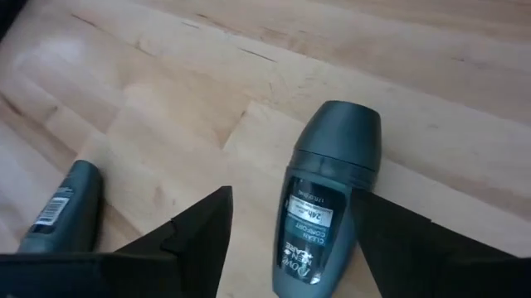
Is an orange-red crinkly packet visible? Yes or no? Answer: no
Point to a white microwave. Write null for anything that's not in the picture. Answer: null
